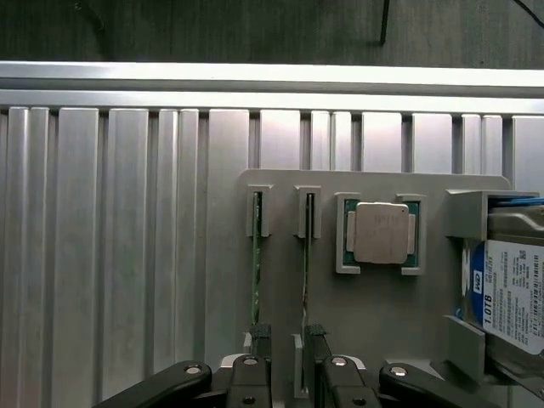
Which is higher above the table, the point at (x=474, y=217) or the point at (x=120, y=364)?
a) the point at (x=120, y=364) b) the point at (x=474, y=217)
b
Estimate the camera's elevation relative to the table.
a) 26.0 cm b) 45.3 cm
a
